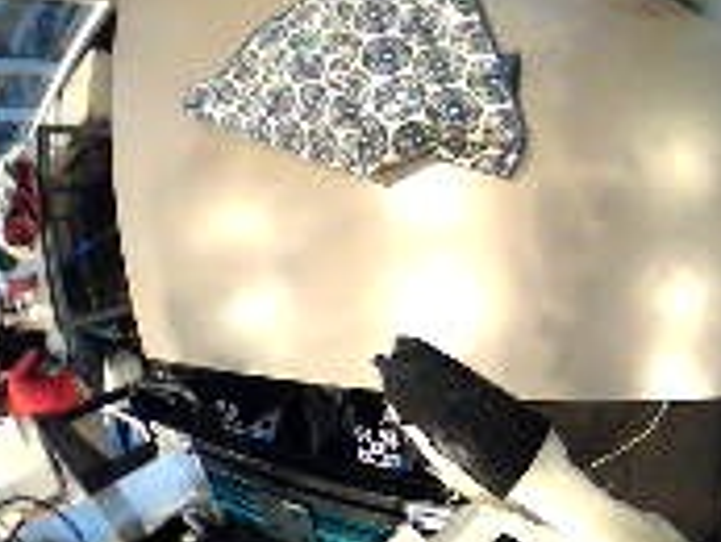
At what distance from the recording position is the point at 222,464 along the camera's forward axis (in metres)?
0.370

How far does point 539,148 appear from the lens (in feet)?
0.741

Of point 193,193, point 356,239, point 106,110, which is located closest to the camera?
point 356,239

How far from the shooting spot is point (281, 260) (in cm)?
34.6

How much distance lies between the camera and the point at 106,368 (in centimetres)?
151.0

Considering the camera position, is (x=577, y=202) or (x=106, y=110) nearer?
(x=577, y=202)

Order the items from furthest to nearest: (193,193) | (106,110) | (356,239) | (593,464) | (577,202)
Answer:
1. (106,110)
2. (593,464)
3. (193,193)
4. (356,239)
5. (577,202)

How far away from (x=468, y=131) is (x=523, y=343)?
6.74 inches

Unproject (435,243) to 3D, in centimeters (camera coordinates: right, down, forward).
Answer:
(6.4, -2.4, 27.1)

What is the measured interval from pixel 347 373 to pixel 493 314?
0.159m

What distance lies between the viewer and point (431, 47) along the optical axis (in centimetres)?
21.9

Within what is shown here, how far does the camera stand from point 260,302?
0.367m

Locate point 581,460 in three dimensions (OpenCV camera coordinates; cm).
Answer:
(72.0, 57.5, 77.8)

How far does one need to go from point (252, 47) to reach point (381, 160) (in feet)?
0.706

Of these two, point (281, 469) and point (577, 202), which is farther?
point (281, 469)

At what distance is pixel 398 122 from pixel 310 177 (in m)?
0.125

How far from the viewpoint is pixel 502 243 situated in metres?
0.247

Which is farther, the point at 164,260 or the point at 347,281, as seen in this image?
the point at 164,260

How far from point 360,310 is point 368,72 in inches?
8.25

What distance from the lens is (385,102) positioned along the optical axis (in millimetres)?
225

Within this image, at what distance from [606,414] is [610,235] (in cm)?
88.8

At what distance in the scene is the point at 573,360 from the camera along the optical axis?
0.226 meters

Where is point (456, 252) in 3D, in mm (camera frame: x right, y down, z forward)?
(81, -17, 264)
